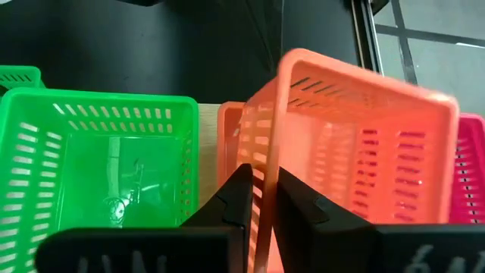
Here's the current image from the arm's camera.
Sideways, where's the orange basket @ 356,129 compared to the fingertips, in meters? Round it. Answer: right by 0.08 m
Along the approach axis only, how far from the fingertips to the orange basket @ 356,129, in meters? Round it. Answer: 0.08 m
